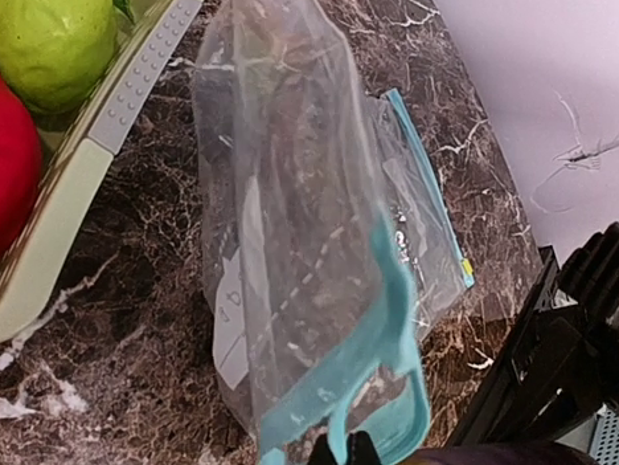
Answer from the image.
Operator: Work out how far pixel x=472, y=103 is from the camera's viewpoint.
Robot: Depth: 573 mm.
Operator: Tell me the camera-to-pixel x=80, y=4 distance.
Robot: 138 mm from the camera.
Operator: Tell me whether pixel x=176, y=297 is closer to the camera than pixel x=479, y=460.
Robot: Nope
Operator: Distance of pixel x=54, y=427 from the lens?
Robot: The depth is 159 mm.
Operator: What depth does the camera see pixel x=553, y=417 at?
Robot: Depth: 186 mm.
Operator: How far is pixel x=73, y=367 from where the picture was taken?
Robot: Close to 172 mm.
